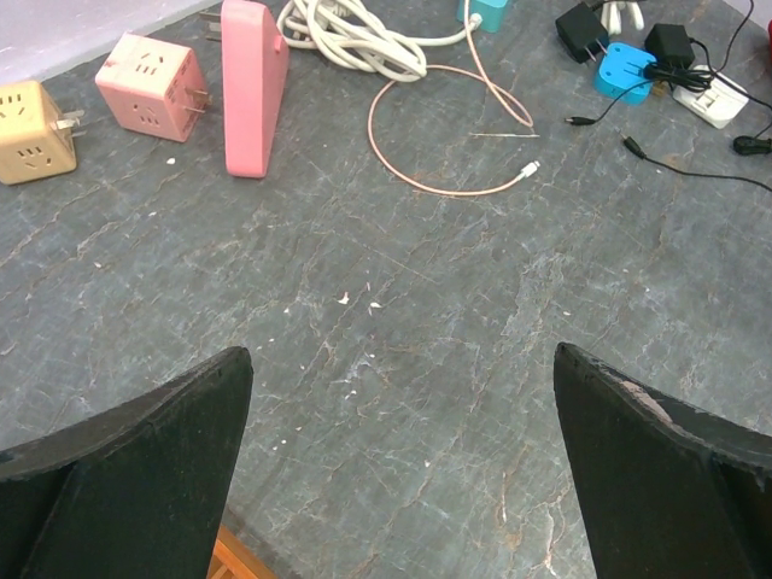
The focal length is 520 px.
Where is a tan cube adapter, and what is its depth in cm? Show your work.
Location: (15, 130)
Opposite edges: (11, 83), (31, 181)
Size in pixels = √((31 − 11)² + (181 − 83)²) = 100 px
Actual size ≈ 7.6 cm
Depth = focal length × actual size ÷ size in pixels = 520 × 7.6 ÷ 100 = 39.5 cm
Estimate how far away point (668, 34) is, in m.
0.55
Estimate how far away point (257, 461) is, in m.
0.36
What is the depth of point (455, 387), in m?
0.40
